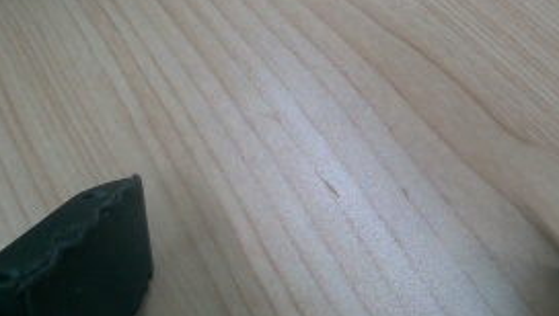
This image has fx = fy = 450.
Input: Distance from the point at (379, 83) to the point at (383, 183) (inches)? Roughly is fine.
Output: 1 in
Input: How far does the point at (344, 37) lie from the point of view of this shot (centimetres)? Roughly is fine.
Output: 13 cm
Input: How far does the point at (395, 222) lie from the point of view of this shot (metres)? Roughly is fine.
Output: 0.10 m
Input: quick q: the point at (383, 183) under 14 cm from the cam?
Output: yep
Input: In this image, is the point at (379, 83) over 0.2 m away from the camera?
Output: nope
